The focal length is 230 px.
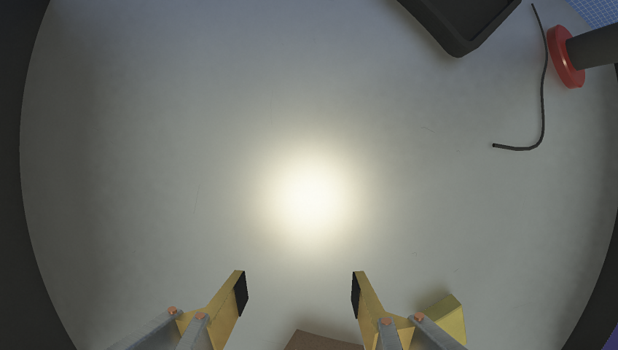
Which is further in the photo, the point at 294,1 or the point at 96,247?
the point at 96,247

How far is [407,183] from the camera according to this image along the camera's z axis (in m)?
0.16

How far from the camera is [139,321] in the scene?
0.19 meters

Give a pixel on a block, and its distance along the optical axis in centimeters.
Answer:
[449,317], 15.3 centimeters

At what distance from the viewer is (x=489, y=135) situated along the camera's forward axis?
15.8cm

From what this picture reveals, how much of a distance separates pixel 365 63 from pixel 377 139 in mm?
58

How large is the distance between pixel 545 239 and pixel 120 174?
0.48 m

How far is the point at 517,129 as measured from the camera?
15.7 cm

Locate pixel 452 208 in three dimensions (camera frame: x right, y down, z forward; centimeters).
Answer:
(12.0, 2.8, 16.6)

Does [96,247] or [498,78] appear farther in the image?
[96,247]

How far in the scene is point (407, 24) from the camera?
0.491 feet

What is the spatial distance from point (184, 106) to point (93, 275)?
0.26 meters

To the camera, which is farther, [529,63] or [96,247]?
[96,247]

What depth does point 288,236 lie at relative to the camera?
169mm

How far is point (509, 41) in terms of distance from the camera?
0.15 metres

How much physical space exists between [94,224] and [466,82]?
39.8 cm

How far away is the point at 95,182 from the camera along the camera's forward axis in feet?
0.55

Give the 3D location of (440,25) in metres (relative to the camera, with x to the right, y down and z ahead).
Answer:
(0.103, -0.117, 0.133)
